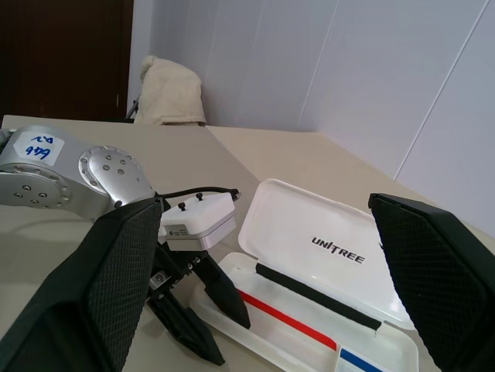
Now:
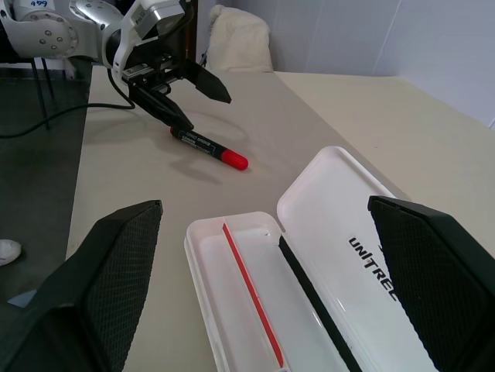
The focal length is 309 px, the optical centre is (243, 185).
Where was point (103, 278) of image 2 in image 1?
on the gripper
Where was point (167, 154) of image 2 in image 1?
hidden
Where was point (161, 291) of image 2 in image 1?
out of view
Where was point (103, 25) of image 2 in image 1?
moved
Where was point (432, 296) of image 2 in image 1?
on the gripper
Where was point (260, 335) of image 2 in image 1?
out of view
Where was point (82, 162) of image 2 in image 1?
out of view
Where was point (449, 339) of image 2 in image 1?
on the gripper
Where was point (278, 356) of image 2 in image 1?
out of view
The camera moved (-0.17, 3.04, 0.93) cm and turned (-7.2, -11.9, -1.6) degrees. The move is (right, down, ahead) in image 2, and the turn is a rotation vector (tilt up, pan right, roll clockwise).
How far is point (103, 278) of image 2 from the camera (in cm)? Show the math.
Same point in image 1: it moves with the camera, so can't triangulate
Estimated depth ≈ 6.1 cm
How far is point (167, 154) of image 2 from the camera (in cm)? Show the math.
Same point in image 1: hidden, so can't triangulate
Estimated depth ≈ 40.5 cm
